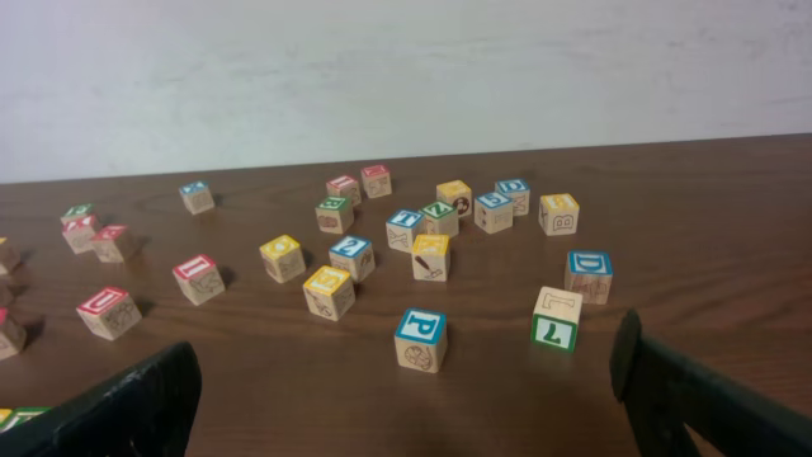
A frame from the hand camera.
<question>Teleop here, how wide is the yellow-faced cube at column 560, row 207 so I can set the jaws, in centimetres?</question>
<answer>Roughly 3.6 cm.</answer>
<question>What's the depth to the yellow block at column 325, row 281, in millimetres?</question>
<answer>That's 340 mm.</answer>
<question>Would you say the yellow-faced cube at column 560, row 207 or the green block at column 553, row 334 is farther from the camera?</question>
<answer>The yellow-faced cube is more distant.</answer>
